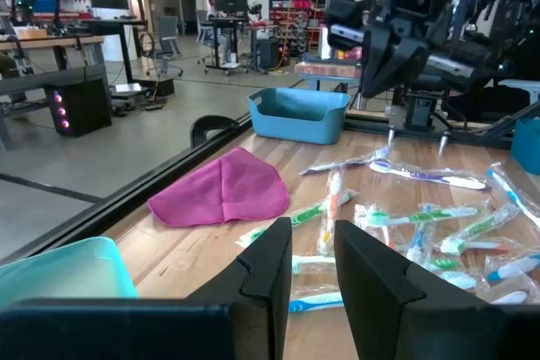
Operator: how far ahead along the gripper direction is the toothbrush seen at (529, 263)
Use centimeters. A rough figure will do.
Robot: About 19cm
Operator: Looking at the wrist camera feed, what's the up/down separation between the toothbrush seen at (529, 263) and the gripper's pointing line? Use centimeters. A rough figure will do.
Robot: 14cm down
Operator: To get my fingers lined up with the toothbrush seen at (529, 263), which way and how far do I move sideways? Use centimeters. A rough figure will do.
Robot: 25cm to the right
